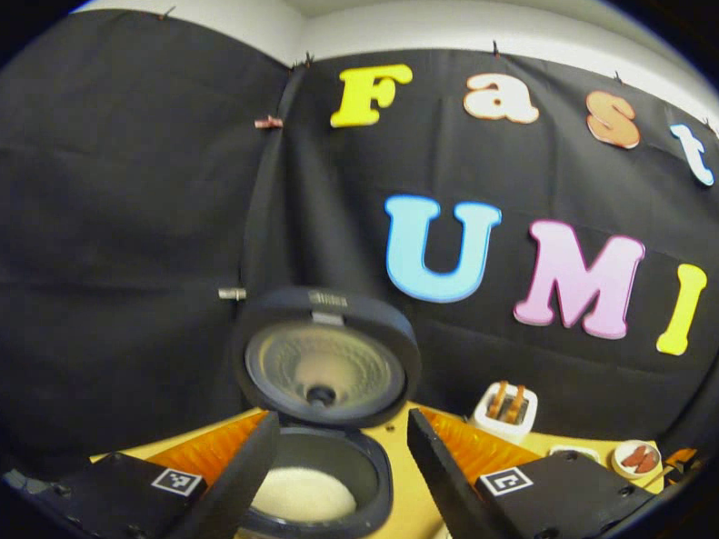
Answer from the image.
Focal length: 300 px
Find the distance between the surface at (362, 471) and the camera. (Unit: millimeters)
roughly 304 millimetres

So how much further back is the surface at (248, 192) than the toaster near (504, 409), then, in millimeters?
roughly 514 millimetres

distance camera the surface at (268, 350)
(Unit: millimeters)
roughly 316 millimetres

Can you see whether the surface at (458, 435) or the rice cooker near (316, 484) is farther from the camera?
the rice cooker near (316, 484)

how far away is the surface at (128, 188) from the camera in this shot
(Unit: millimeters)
roughly 586 millimetres

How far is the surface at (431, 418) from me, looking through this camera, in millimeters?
roughly 124 millimetres

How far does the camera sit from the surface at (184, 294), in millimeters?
roughly 794 millimetres

